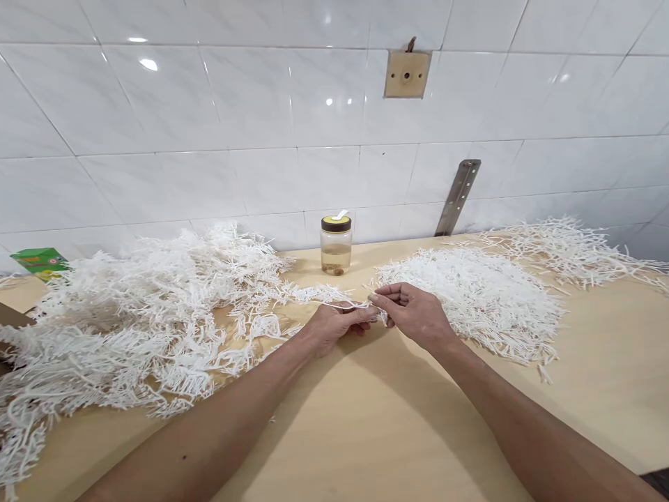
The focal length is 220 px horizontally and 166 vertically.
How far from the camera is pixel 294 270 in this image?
22.17 inches

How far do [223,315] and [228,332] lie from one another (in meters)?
0.053

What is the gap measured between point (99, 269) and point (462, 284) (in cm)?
75.7

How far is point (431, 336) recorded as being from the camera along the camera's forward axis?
0.288 m

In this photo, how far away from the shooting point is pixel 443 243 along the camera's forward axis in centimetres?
70.0

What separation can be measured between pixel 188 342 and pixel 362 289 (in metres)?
0.348

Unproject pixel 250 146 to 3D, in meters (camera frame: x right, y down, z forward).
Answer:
(-0.182, -0.300, 0.470)

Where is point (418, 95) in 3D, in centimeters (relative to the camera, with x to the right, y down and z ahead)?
(17.5, -43.4, 48.0)

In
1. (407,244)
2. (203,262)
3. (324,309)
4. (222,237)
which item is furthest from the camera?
(407,244)

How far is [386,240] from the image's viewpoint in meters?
0.741

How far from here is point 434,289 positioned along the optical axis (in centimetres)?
44.4

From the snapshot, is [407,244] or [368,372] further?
[407,244]

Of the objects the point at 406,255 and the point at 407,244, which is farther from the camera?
the point at 407,244

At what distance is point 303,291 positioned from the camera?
46.4cm

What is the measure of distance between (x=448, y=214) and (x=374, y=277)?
1.299 ft

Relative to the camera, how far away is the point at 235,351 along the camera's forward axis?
0.332 meters

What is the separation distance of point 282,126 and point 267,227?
12.41 inches

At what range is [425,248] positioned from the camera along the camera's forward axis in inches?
26.42

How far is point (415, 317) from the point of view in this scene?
0.310 meters

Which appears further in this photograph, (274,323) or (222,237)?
(222,237)

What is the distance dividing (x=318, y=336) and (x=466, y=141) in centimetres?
67.6

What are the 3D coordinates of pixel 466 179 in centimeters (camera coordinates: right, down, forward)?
(36.5, -26.4, 64.4)

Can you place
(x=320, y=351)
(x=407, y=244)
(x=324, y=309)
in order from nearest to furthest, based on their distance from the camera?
1. (x=320, y=351)
2. (x=324, y=309)
3. (x=407, y=244)
